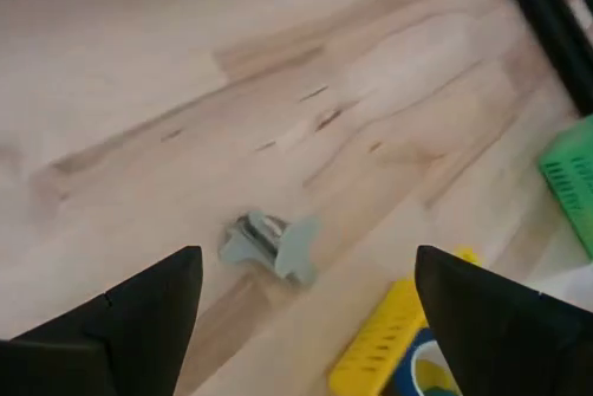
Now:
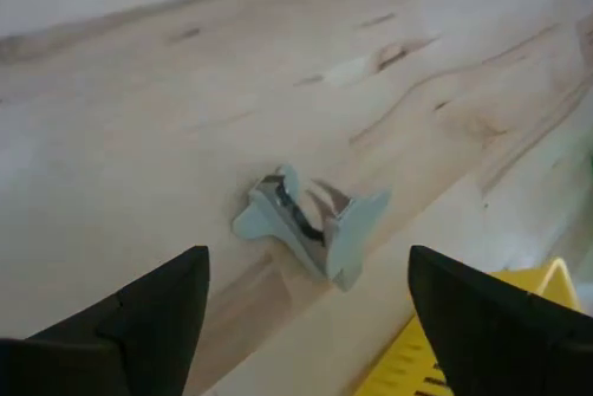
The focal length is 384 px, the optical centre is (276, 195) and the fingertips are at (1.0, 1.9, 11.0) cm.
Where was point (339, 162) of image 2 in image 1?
[296, 200]
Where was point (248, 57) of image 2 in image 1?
[217, 140]
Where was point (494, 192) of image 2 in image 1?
[438, 205]
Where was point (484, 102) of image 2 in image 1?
[417, 136]
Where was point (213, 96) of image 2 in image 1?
[195, 171]
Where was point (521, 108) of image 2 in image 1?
[455, 134]
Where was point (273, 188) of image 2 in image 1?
[242, 225]
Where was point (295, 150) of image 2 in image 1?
[260, 196]
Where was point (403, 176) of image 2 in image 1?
[351, 204]
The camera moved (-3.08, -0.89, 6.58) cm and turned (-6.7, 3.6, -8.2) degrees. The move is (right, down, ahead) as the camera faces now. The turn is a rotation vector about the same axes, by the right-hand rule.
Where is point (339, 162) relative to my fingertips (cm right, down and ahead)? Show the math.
In image 1: (296, 200)
Lens distortion: small
With the camera's turn undone = (296, 200) rotated by (6.7, -3.6, 8.2) degrees = (274, 156)
Parallax in x = 274 - 339 = -65 px
Pixels from centre = 274 - 276 = -2 px
Depth = (focal length * move right - pixels from centre * move ahead) / parallax = (384 * (-3.08) - (-2) * 6.58) / (-65) = (-1182.72 - (-13.16)) / (-65) = -1169.56 / (-65) = 18.0 cm
Right of the camera = (x - centre x) * depth / focal length = (339 - 276) * 18.0 / 384 = 3.0 cm
Down from the camera = (y - centre y) * depth / focal length = (162 - 195) * 18.0 / 384 = -1.5 cm
From the fingertips = (right, down, depth) - fingertips = (3.0, -1.5, 18.0) - (1.0, 1.9, 11.0) = (2.0, -3.4, 7.0) cm
Between the fingers? no
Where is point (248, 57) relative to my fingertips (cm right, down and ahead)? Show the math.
In image 1: (217, 140)
Lens distortion: small
With the camera's turn undone = (217, 140) rotated by (6.7, -3.6, 8.2) degrees = (202, 82)
Parallax in x = 202 - 248 = -46 px
Pixels from centre = 202 - 276 = -74 px
Depth = (focal length * move right - pixels from centre * move ahead) / parallax = (384 * (-3.08) - (-74) * 6.58) / (-46) = (-1182.72 - (-486.92)) / (-46) = -695.8 / (-46) = 15.1 cm
Right of the camera = (x - centre x) * depth / focal length = (248 - 276) * 15.1 / 384 = -1.1 cm
Down from the camera = (y - centre y) * depth / focal length = (57 - 195) * 15.1 / 384 = -5.4 cm
From the fingertips = (right, down, depth) - fingertips = (-1.1, -5.4, 15.1) - (1.0, 1.9, 11.0) = (-2.1, -7.3, 4.1) cm
Between the fingers? no
